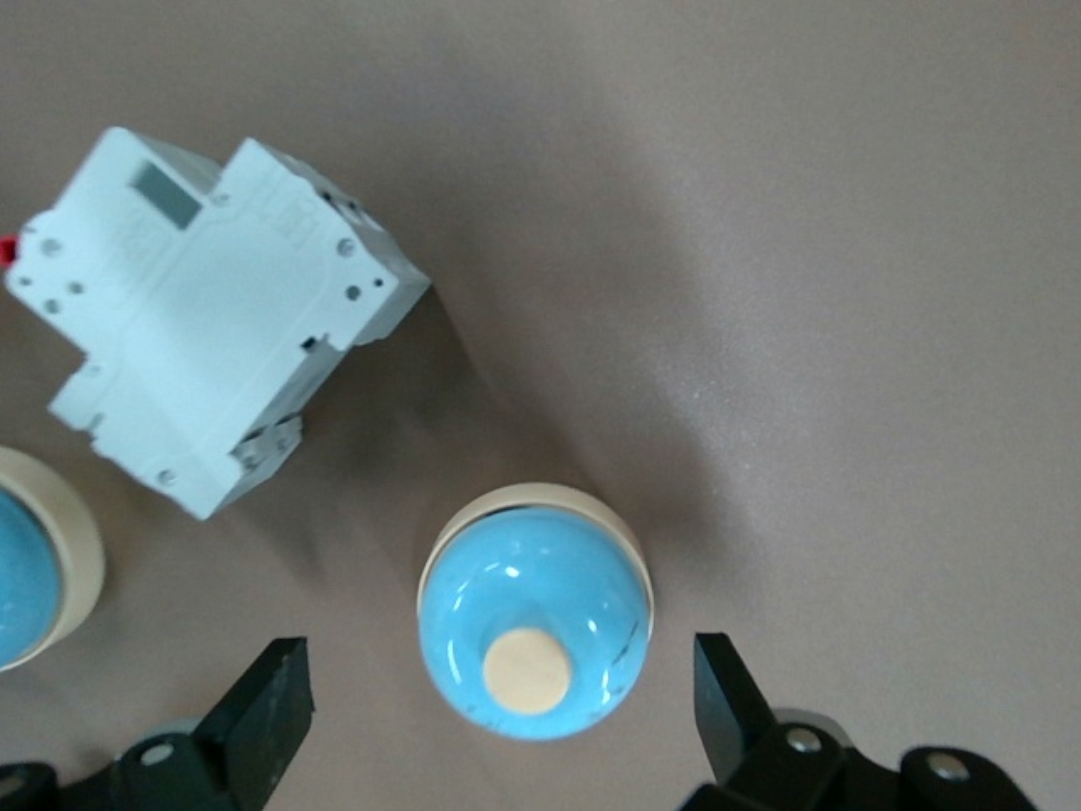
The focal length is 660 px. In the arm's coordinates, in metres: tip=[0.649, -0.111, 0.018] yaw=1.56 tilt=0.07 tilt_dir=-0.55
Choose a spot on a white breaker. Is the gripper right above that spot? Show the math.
White breaker: pixel (211, 288)
Spot straight below the gripper: (501, 646)
Offset right in the image ≈ -0.059 m
Offset up in the image ≈ 0.088 m
Image right, in the arm's axes = (cos(yaw), sin(yaw)) = (cos(1.56), sin(1.56)) = (0.011, 1.000)
Image up, in the arm's axes = (-sin(yaw), cos(yaw)) = (-1.000, 0.011)
Move = offset right × image right + offset up × image up = -0.059 × (0.011, 1.000) + 0.088 × (-1.000, 0.011) = (-0.089, -0.058) m
New position = tip + move = (0.649, -0.111) + (-0.089, -0.058) = (0.560, -0.169) m
Distance to move = √((-0.089)² + (-0.058)²) = 0.106 m
Lined up (within 0.02 m)? 0.106 ≥ 0.02, so no
